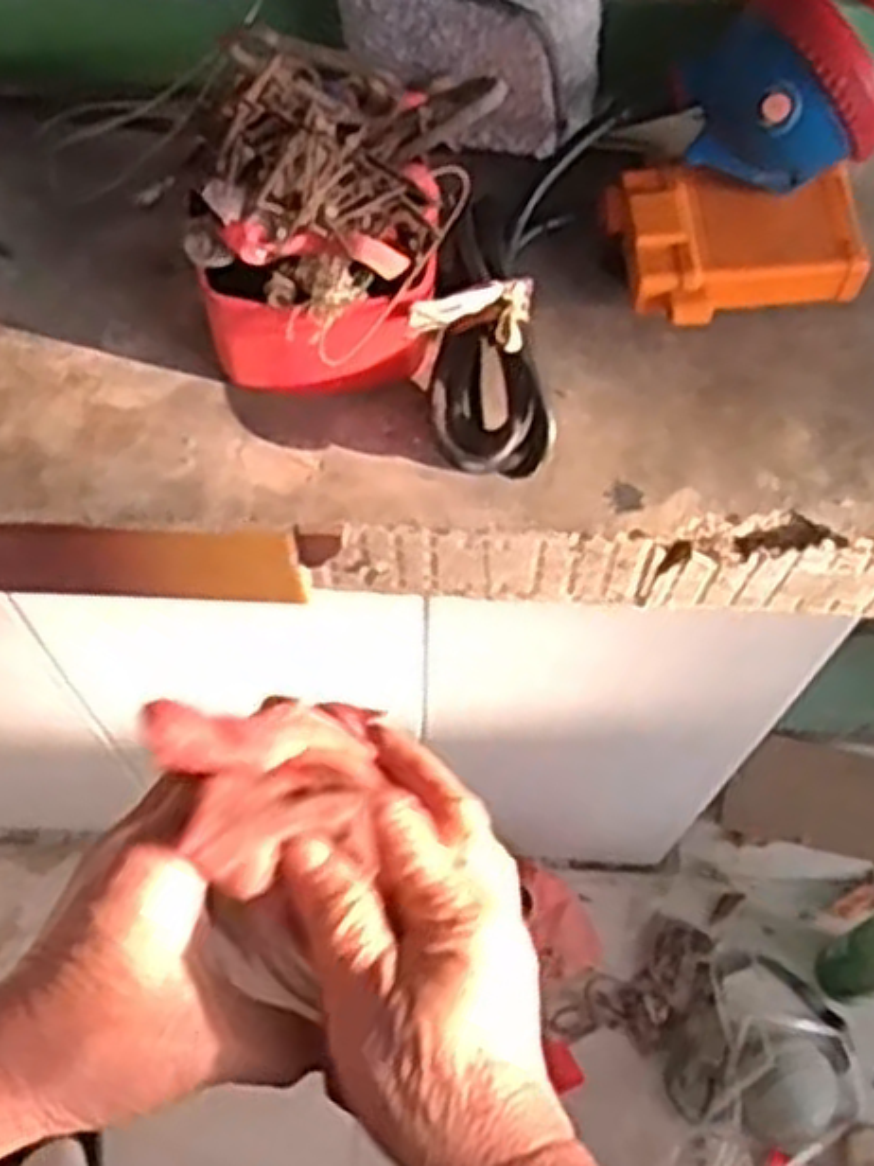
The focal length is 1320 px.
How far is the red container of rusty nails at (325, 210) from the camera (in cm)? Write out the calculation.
Endpoints: (344, 52), (272, 391)
Actual span ≈ 13.4 cm
Span in the image = √((344 − 272)² + (391 − 52)²) = 347 px
Distance = focal length × actual span / span in the image = 1320 × 13.4 / 347 = 51.0 cm
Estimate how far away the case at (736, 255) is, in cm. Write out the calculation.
Endpoints: (621, 256), (859, 218)
Actual span ≈ 10.1 cm
Span in the image = √((859 − 621)² + (256 − 218)²) = 241 px
Distance = focal length × actual span / span in the image = 1320 × 10.1 / 241 = 55.3 cm
